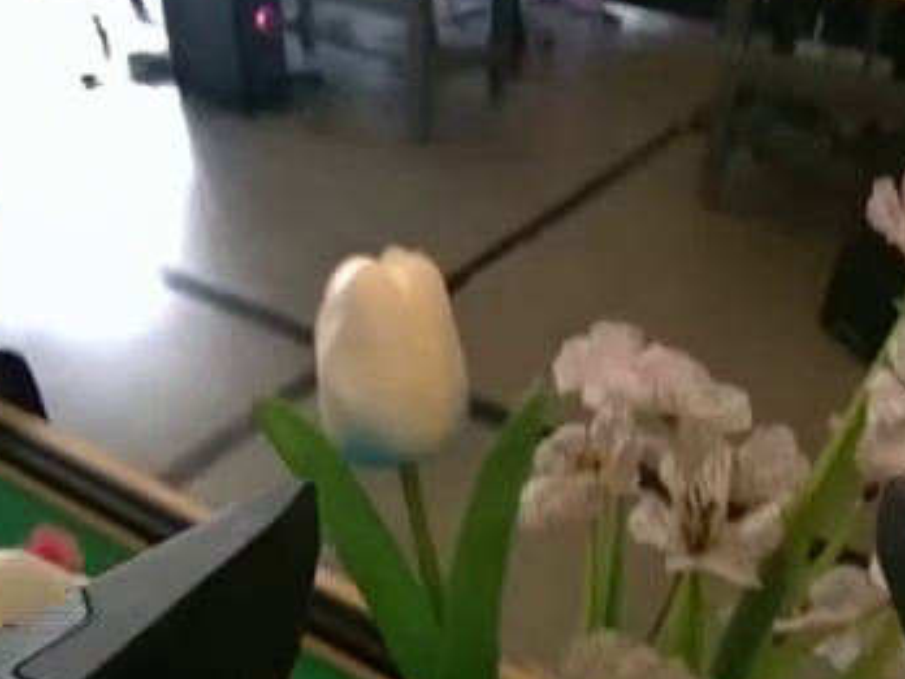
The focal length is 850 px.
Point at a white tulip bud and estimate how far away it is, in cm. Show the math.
Pixel: (391, 344)
Edges: (383, 254), (398, 461)
Span in pixels = √((398 - 383)² + (461 - 254)²) = 208 px
True span ≈ 4.4 cm
Depth = focal length · true span / span in pixels = 850 · 4.4 / 208 = 18.0 cm
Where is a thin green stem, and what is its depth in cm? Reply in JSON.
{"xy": [406, 469], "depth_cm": 18.2}
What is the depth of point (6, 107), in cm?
327.8
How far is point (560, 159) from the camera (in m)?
3.187
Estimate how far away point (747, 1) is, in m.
2.514
